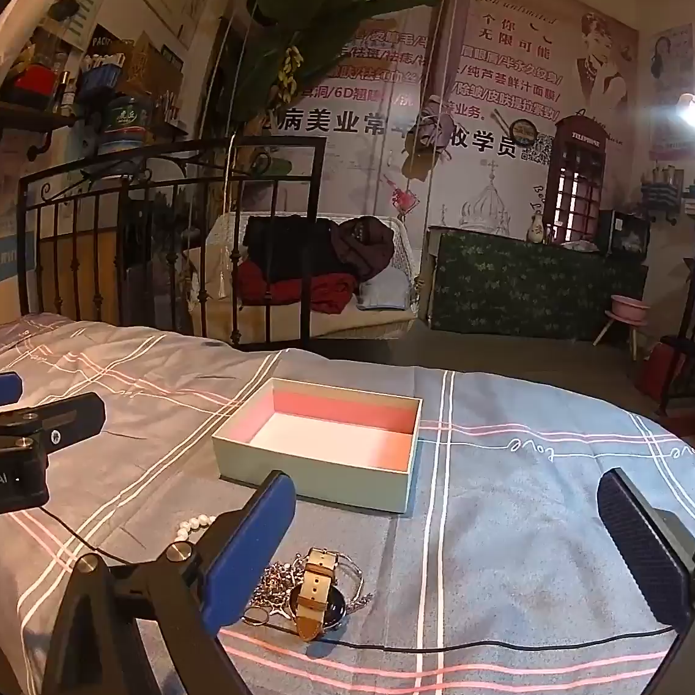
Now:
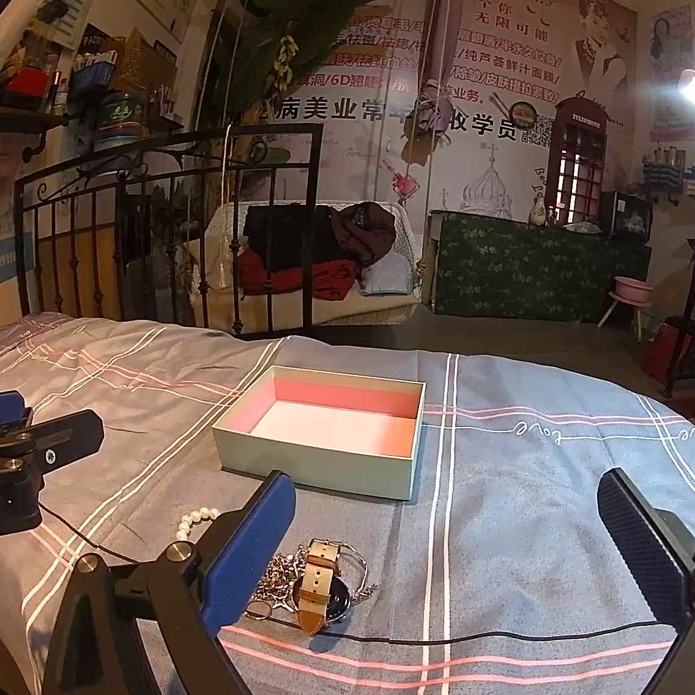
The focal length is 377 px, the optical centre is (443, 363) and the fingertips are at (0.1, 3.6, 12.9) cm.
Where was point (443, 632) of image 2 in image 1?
[437, 641]
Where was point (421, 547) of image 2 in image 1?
[415, 559]
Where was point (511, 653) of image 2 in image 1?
[503, 661]
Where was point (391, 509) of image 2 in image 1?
[386, 521]
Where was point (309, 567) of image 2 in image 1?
[308, 575]
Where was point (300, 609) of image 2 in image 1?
[298, 615]
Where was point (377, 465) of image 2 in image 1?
[373, 478]
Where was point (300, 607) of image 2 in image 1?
[298, 614]
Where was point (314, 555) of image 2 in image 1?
[313, 563]
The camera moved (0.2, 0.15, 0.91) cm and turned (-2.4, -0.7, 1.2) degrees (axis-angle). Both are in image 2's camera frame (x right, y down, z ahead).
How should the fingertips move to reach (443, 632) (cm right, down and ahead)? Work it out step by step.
Same point in image 1: (437, 641)
Lens distortion: too large to triangulate
Estimated depth ≈ 19.9 cm
Right of the camera ≈ 0.0 cm
Down from the camera ≈ 17.4 cm
From the fingertips = (right, down, depth) - fingertips = (0.0, 17.4, 19.9) - (0.1, 3.6, 12.9) = (-0.1, 13.8, 7.0) cm
Would closing now pinch that exact spot? no
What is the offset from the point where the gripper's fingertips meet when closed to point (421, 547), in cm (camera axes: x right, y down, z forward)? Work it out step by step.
Same point in image 1: (415, 559)
Lens distortion: too large to triangulate
Estimated depth ≈ 27.8 cm
Right of the camera ≈ -1.8 cm
Down from the camera ≈ 14.8 cm
From the fingertips = (right, down, depth) - fingertips = (-1.8, 14.8, 27.8) - (0.1, 3.6, 12.9) = (-1.9, 11.2, 14.9) cm
Would closing now pinch that exact spot? no
